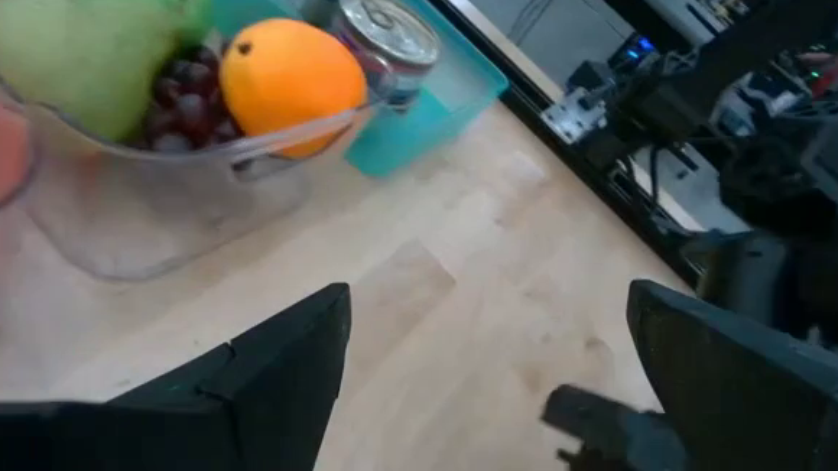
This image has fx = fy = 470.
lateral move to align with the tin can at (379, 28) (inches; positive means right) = -2.4
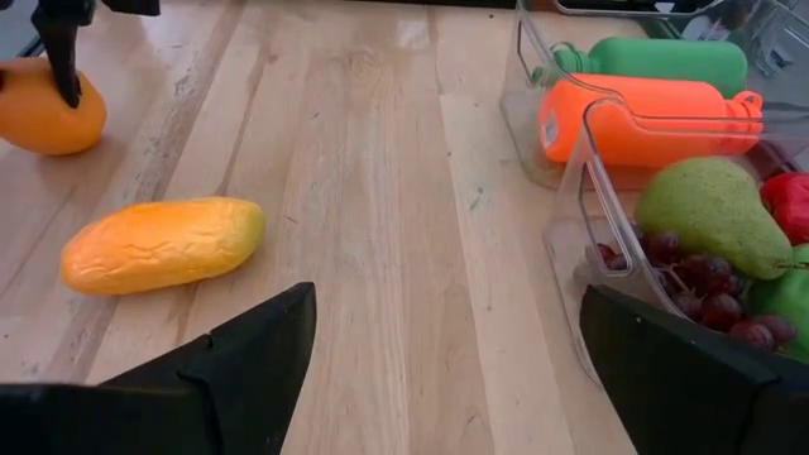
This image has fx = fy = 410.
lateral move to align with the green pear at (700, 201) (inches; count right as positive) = 7.1
